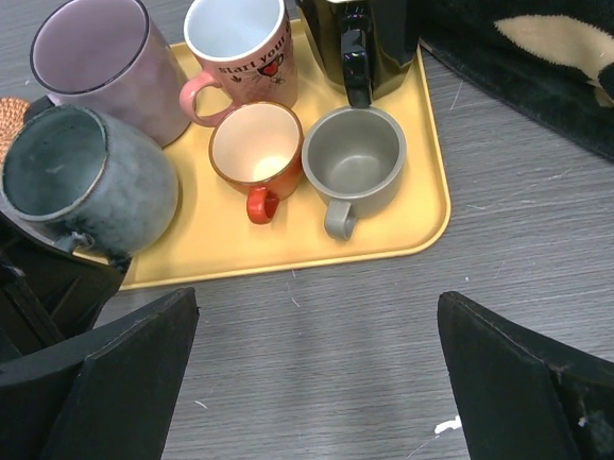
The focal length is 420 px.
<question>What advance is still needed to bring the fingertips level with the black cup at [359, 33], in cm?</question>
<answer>about 16.0cm</answer>
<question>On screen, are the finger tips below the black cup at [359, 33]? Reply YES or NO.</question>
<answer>YES</answer>
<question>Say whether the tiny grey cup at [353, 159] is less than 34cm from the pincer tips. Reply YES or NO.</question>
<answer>YES</answer>
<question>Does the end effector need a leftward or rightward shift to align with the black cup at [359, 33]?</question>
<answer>right</answer>
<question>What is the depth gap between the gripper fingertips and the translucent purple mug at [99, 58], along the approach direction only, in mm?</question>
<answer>about 240mm</answer>
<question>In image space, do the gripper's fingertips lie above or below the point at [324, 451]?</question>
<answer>above</answer>
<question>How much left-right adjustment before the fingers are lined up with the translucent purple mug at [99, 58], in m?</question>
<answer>left by 0.172m</answer>
